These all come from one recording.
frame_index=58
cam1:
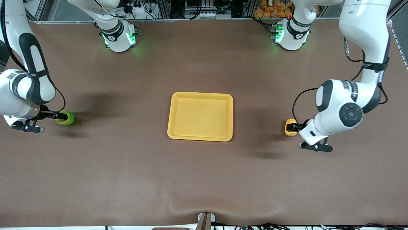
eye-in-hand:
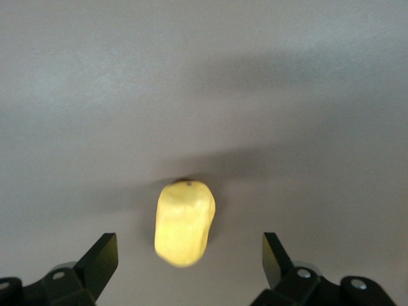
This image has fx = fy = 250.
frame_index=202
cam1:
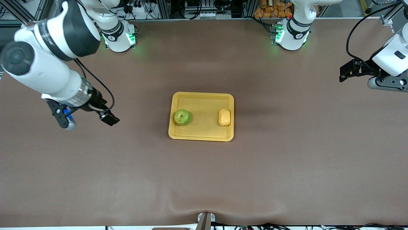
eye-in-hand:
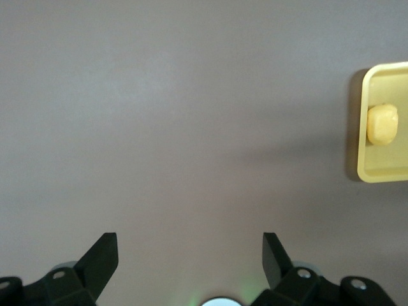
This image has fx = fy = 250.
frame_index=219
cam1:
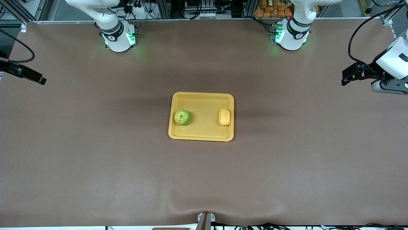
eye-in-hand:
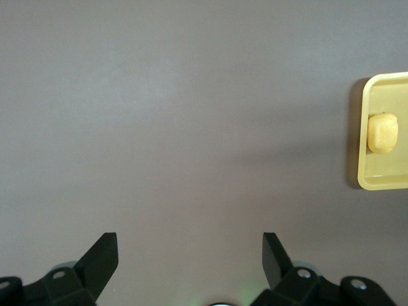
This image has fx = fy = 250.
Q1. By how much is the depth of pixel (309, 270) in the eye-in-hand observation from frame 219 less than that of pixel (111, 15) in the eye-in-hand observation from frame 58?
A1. 0.106 m

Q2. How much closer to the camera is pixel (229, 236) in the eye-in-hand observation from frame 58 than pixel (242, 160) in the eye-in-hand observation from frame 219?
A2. 0.310 m

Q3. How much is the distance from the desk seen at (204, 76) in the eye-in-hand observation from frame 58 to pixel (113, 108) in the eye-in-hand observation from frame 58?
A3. 0.091 m

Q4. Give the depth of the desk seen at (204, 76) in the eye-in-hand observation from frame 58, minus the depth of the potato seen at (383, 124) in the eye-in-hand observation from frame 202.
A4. -0.301 m

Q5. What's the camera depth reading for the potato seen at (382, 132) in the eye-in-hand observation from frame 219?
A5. 0.534 m

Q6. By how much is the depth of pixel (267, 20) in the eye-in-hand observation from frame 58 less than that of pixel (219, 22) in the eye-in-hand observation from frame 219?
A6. 0.313 m

